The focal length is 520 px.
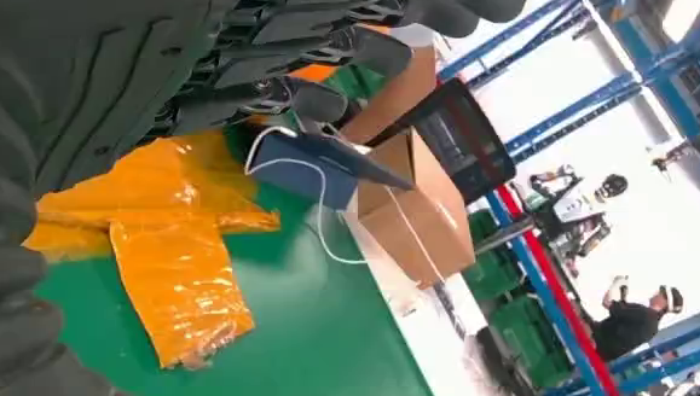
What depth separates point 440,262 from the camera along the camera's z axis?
2.763 ft

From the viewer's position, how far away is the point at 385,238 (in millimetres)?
809

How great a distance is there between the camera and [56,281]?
31.9cm

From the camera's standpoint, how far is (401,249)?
820 millimetres

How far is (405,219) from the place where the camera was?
2.603ft

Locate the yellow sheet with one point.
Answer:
(165, 246)

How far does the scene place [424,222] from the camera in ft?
2.643

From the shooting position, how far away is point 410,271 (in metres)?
0.839
